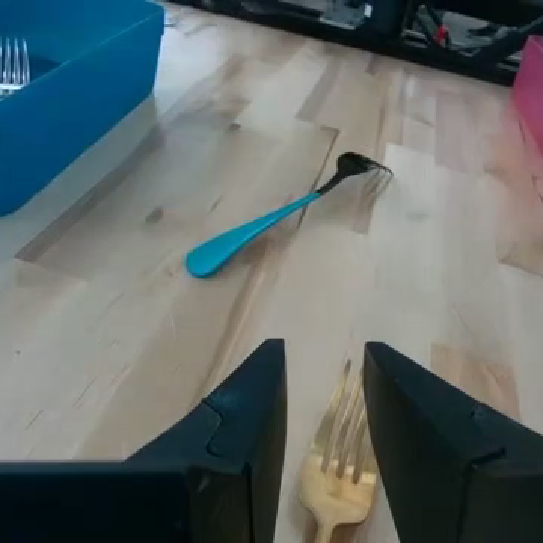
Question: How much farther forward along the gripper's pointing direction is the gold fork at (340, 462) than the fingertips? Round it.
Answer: 6 cm

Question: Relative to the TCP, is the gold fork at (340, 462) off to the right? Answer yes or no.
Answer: yes

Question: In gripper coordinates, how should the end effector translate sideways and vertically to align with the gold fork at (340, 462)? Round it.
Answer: 1 cm right, 8 cm down

